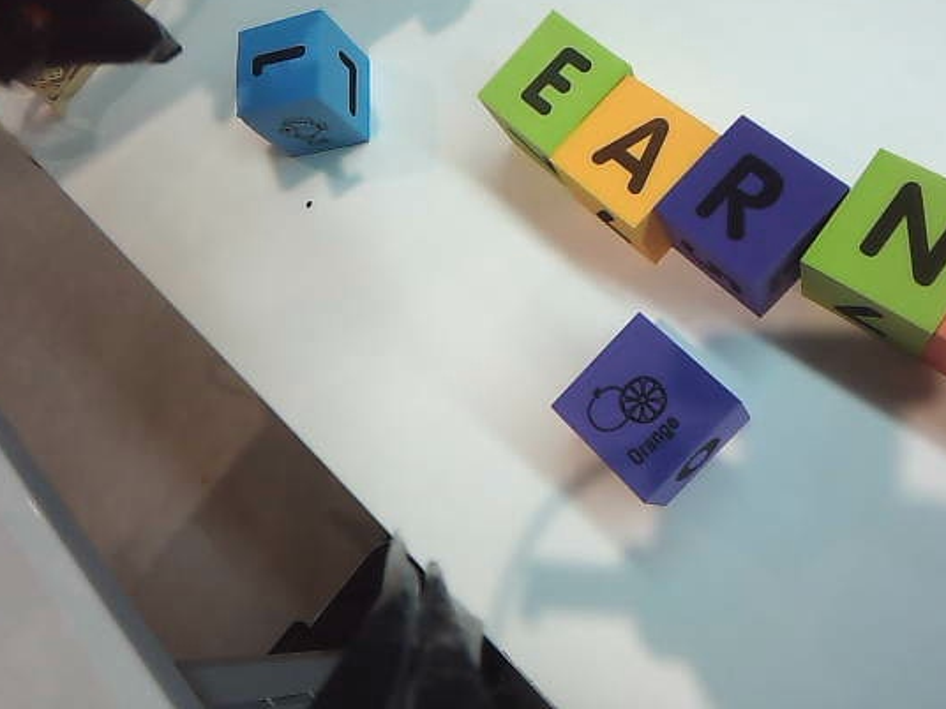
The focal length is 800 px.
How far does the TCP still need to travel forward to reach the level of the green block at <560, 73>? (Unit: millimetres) Around 292 mm to go.
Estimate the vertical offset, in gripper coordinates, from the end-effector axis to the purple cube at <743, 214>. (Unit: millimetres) The gripper should go 59 mm down.
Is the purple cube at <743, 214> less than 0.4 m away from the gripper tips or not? yes
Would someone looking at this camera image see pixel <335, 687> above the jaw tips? No.
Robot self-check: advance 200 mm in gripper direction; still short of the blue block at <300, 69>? yes
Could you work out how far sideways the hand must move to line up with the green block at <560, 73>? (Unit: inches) Close to 1.3 in right.
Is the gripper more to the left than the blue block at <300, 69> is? no
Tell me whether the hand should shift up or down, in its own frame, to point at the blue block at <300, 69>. Move down.
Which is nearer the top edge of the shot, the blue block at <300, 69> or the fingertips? The blue block at <300, 69> is closer to the top edge than the fingertips.
